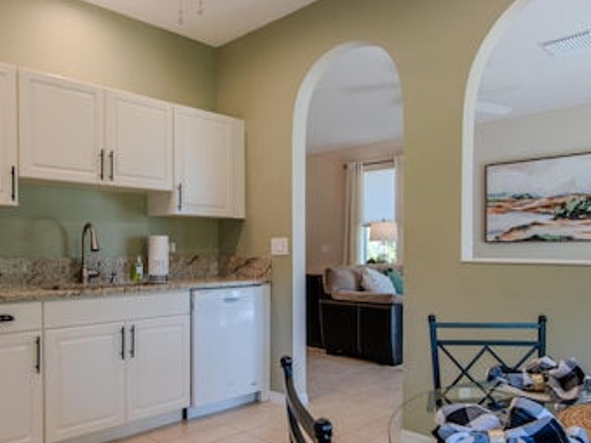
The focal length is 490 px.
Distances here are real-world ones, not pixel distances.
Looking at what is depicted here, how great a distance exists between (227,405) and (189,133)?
199cm

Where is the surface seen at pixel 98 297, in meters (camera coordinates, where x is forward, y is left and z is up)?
(2.77, 1.13, -0.44)

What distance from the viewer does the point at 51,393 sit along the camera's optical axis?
2.57 metres

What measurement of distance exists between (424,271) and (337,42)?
1.63 m

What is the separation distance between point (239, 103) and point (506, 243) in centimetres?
400

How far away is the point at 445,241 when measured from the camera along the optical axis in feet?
9.09

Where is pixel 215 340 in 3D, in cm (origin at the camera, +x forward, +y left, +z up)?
(333, 55, -82)

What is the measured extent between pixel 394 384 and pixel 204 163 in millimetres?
2432

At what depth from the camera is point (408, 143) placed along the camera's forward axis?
292 cm

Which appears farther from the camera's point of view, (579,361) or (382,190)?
(382,190)

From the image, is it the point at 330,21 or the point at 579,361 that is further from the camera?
the point at 330,21

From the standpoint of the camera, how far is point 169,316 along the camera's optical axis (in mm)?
3103

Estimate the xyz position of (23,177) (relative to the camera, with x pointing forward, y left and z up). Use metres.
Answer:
(2.81, 1.59, 0.26)

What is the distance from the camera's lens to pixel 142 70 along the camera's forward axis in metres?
3.71

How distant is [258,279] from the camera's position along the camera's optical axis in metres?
3.70

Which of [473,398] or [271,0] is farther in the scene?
[271,0]

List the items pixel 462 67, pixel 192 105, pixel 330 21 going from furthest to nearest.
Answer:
pixel 192 105
pixel 330 21
pixel 462 67

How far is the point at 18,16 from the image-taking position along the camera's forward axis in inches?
122

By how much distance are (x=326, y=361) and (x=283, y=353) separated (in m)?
1.61

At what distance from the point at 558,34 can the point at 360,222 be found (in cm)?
428

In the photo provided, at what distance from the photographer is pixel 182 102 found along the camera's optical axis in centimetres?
399

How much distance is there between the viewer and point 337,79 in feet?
15.8

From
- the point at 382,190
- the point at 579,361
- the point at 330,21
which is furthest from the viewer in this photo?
the point at 382,190
